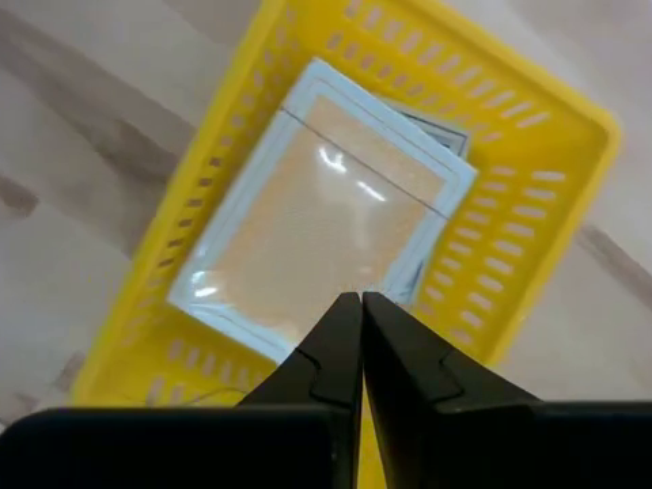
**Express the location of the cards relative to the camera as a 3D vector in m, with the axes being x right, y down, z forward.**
[-0.009, -0.003, 0.144]

